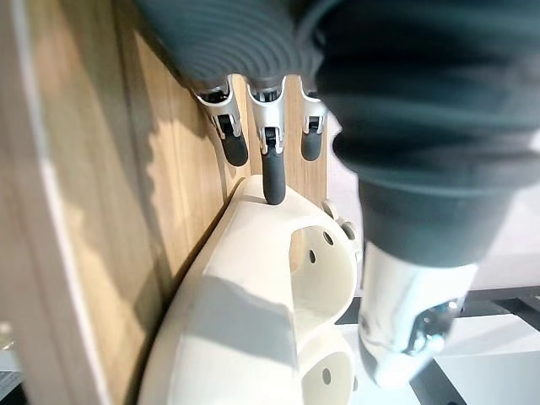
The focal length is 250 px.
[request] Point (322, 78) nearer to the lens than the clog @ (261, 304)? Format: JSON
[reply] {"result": true}
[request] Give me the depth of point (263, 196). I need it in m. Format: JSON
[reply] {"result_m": 0.153}
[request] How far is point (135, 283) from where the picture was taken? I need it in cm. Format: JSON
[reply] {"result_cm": 6.9}
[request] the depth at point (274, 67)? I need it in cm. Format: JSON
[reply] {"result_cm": 7.7}
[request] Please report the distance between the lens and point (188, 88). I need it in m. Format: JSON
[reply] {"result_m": 0.098}
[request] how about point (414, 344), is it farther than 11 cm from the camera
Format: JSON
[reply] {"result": false}
